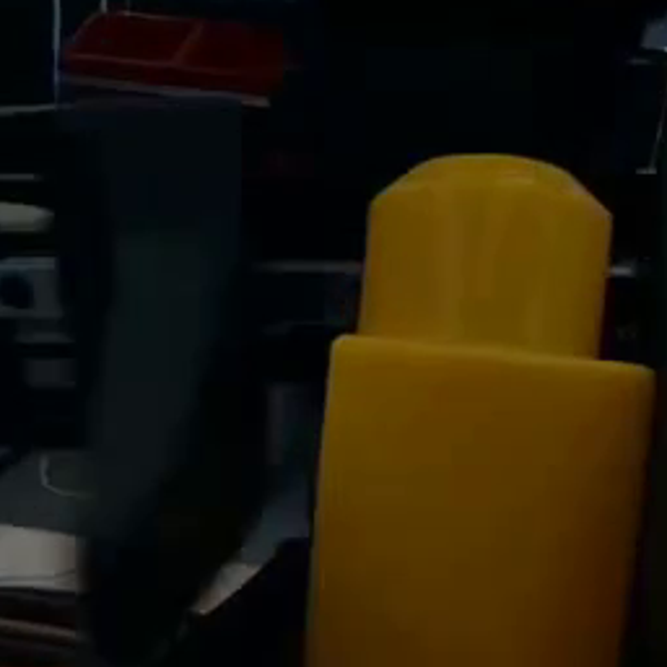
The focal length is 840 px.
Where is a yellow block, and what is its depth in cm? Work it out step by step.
Pixel: (478, 509)
Opposite edges: (315, 531), (632, 567)
Size in pixels = sqrt((632 - 315)^2 + (567 - 531)^2) = 319 px
Real size: about 3.0 cm
Distance = focal length * real size / size in pixels = 840 * 3.0 / 319 = 7.9 cm
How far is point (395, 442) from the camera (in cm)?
7.6
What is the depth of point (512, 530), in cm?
7.7
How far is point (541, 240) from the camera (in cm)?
8.0
